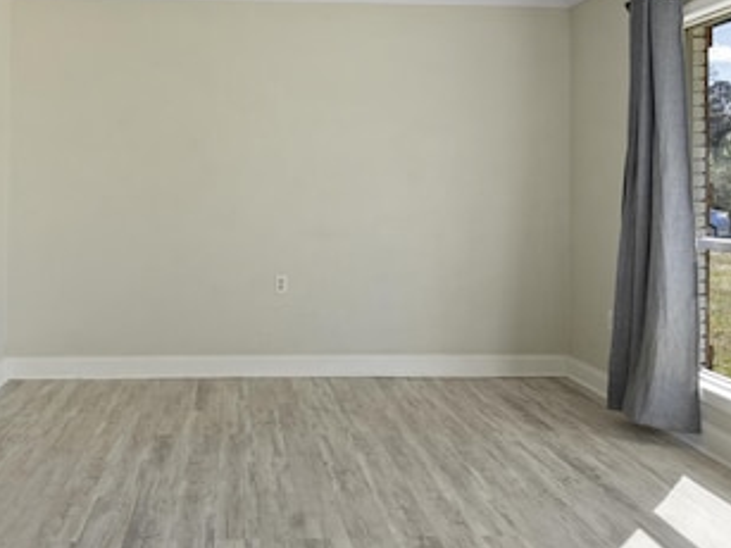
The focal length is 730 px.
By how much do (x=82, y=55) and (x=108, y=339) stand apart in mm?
1892

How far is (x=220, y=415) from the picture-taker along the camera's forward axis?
403 cm

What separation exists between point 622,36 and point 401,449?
8.91ft

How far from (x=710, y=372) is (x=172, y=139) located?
3.41 meters

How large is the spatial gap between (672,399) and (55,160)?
3863 millimetres

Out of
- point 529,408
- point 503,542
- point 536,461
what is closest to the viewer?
point 503,542

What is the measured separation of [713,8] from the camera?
360 centimetres

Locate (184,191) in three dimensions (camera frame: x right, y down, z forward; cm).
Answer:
(-122, -55, 474)

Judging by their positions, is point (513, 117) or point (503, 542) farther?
point (513, 117)

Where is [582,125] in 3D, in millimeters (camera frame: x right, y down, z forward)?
(1425, -1004, 4944)

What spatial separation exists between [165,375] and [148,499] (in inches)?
77.2

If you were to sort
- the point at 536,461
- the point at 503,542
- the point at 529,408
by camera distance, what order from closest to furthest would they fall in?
1. the point at 503,542
2. the point at 536,461
3. the point at 529,408

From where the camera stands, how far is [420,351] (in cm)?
508

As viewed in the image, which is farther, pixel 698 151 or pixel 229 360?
pixel 229 360

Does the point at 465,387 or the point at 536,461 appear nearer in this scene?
the point at 536,461

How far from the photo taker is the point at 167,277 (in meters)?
4.78

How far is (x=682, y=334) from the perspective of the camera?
376 centimetres

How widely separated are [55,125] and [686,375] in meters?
3.96

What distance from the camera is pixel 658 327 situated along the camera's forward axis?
377 cm

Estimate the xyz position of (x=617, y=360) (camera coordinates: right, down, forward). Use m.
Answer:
(1.36, 0.46, 4.19)

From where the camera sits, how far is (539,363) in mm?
5194

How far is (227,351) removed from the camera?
16.0 feet

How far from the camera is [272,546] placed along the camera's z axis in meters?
2.59
